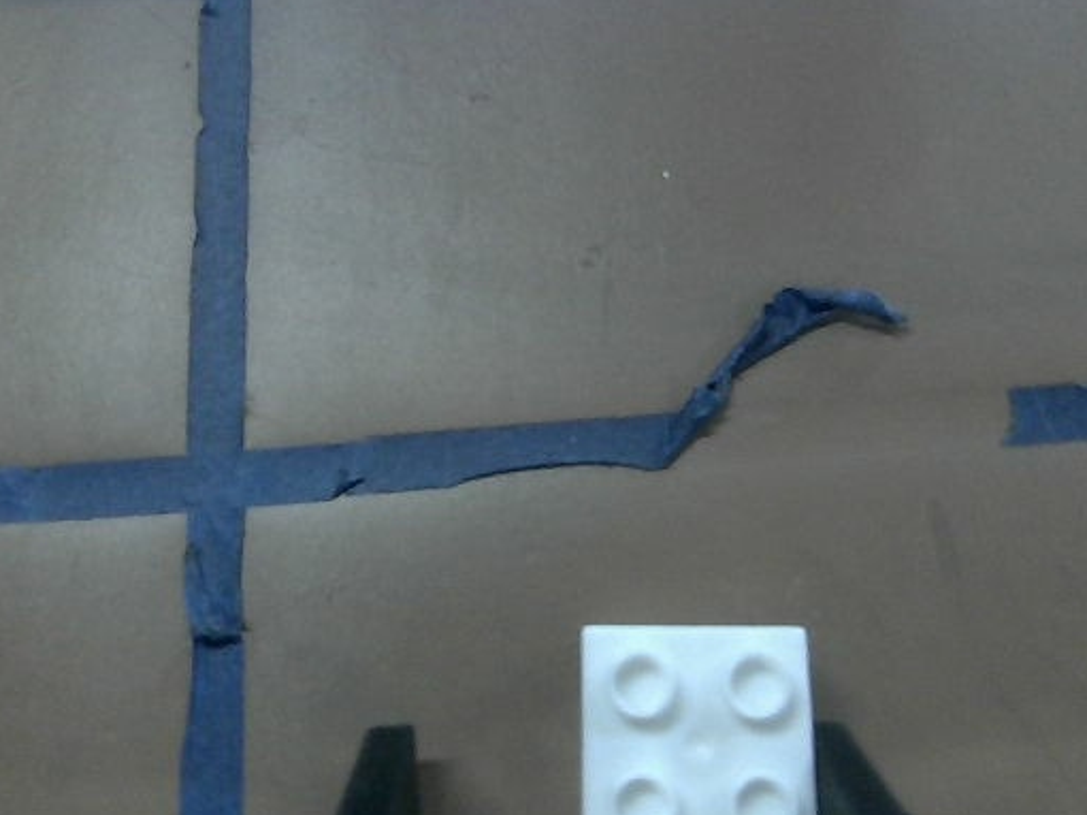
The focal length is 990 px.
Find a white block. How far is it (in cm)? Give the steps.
Position in the image: (700, 737)
Edges: (585, 747), (813, 747)
Span in pixels = 813 - 585 = 228 px
Actual span ~ 3.2 cm
Depth = focal length * actual span / span in pixels = 990 * 3.2 / 228 = 13.9 cm
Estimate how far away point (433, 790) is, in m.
0.15
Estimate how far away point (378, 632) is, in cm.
16.2
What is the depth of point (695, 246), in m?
0.18
